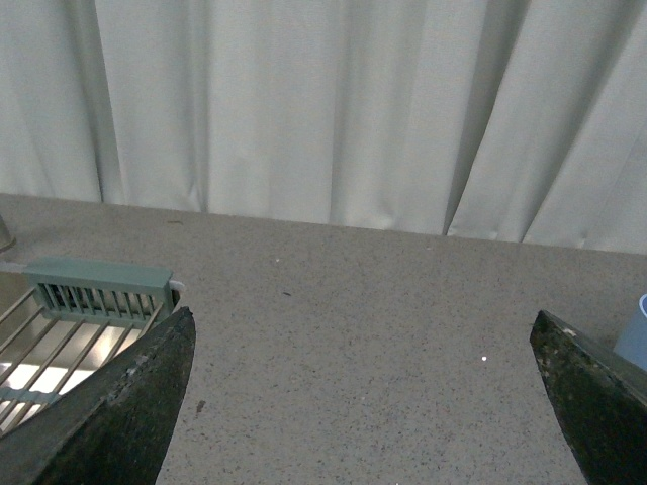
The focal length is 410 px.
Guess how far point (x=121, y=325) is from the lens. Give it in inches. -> ~19.2 inches
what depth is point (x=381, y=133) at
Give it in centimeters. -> ~57.9 centimeters
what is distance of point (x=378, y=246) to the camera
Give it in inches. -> ~24.3 inches
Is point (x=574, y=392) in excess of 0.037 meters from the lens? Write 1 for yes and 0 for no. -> 1
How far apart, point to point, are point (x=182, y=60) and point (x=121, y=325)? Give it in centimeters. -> ~36.2 centimeters
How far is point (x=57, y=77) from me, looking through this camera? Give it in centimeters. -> ~55.7 centimeters
